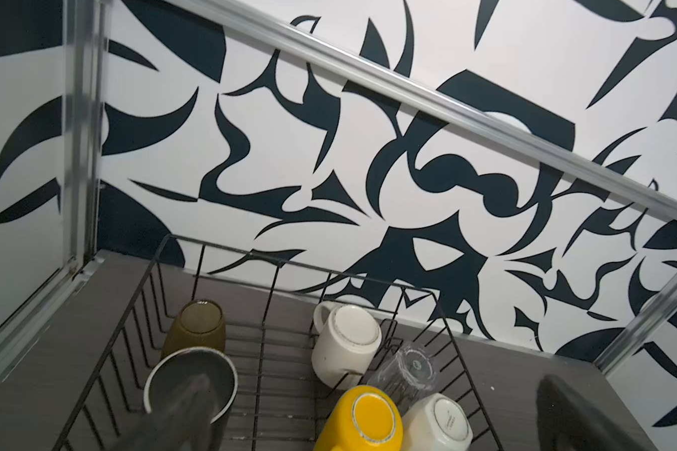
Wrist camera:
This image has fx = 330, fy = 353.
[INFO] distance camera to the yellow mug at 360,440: 33.4 centimetres
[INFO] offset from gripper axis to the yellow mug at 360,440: left: 0.8 centimetres and down: 25.7 centimetres
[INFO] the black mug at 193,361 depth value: 33.8 centimetres
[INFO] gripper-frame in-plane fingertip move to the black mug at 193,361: left: 17.7 centimetres and down: 19.5 centimetres
